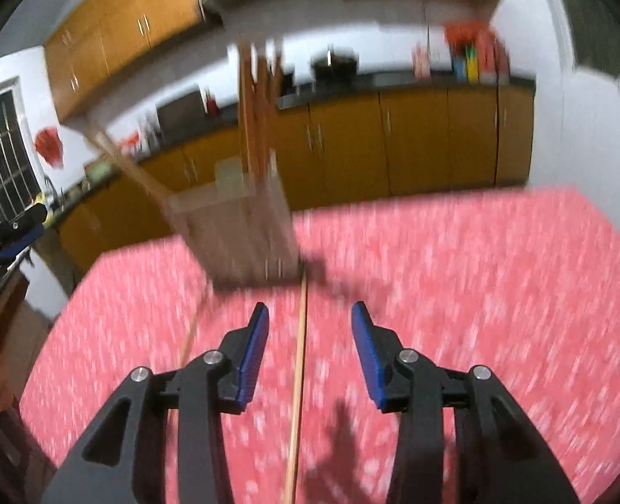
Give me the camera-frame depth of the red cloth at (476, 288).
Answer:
The red cloth at (476, 288) appears at a camera distance of 24.3cm.
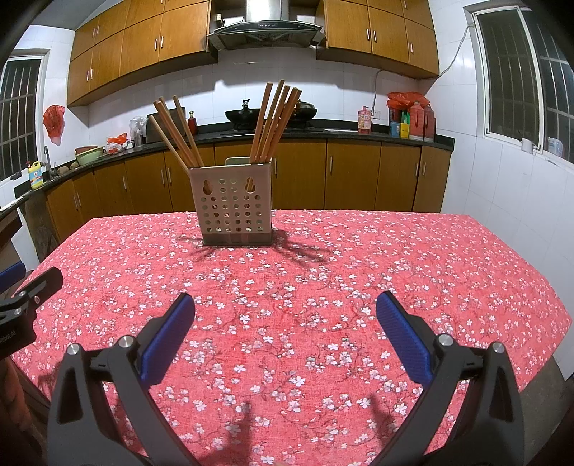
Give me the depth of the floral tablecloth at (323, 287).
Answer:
The floral tablecloth at (323, 287) appears at a camera distance of 28.9cm.
